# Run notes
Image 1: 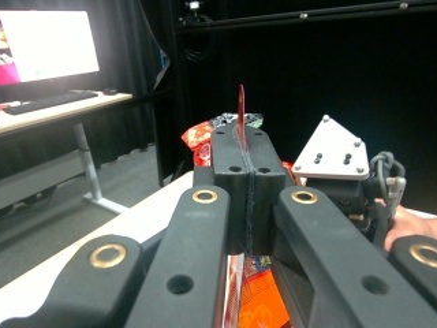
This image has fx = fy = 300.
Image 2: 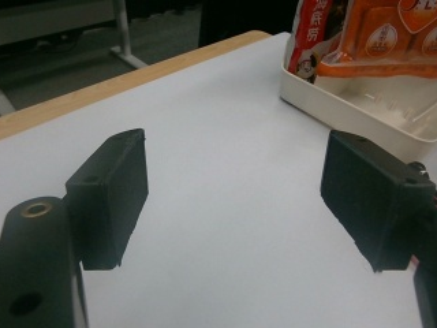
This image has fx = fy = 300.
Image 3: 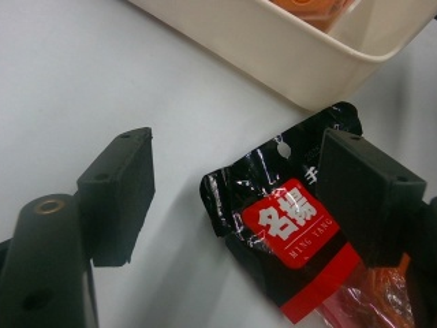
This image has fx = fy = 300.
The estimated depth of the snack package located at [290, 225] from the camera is 0.13 meters.
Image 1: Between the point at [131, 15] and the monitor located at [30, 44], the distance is 1.09 meters.
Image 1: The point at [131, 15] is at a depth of 2.39 meters.
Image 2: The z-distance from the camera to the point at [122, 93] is 0.44 meters.
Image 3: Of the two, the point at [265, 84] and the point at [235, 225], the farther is the point at [265, 84].
